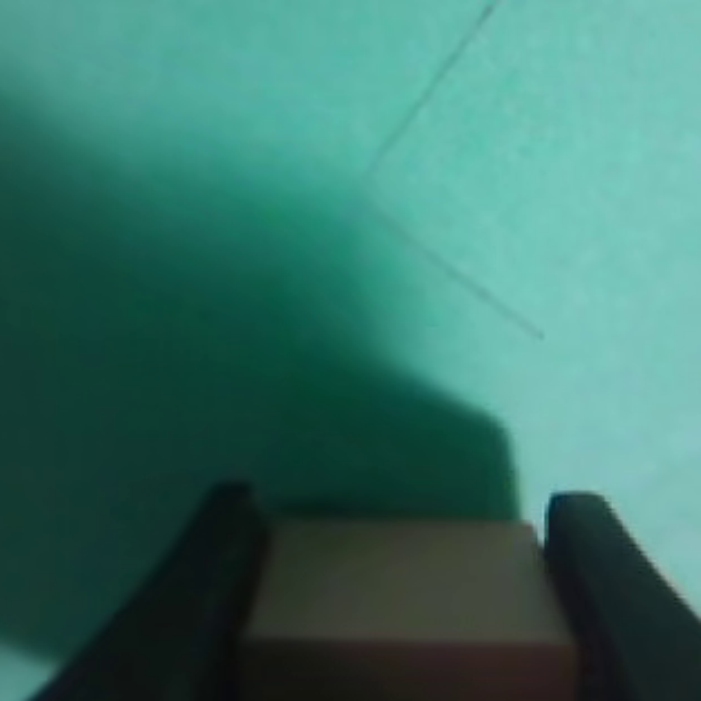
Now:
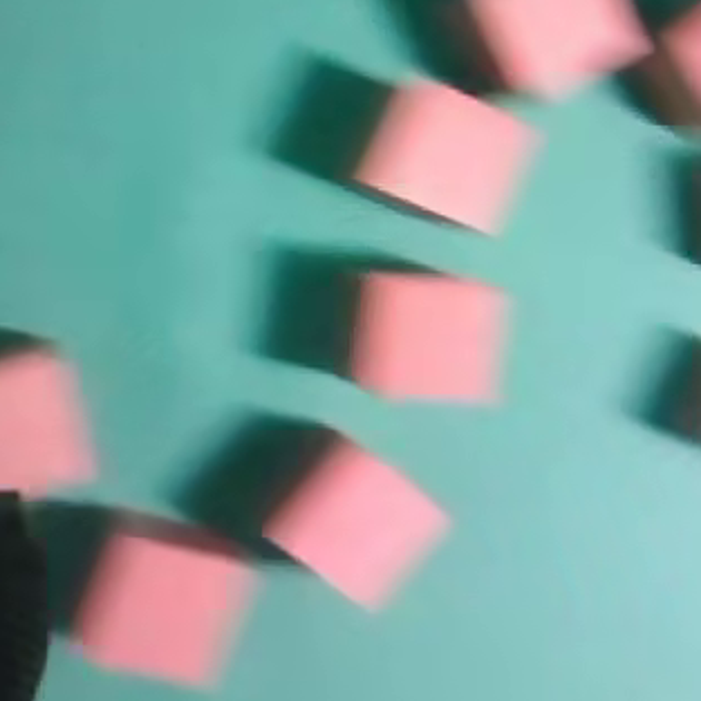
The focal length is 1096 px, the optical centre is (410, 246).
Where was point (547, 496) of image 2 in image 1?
out of view
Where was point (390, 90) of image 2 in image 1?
out of view
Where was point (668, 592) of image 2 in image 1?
out of view
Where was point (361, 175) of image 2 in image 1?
out of view
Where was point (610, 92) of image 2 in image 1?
out of view
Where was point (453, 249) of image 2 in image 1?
out of view
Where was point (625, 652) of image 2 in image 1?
out of view
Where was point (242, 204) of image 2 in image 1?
out of view
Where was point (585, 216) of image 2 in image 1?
out of view
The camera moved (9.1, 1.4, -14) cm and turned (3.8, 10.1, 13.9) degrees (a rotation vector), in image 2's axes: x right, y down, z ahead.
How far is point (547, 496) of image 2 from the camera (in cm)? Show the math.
Match in image 1: out of view, so can't triangulate
Depth ≈ 32.0 cm
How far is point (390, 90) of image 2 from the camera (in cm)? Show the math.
Match in image 1: out of view, so can't triangulate
Depth ≈ 29.5 cm
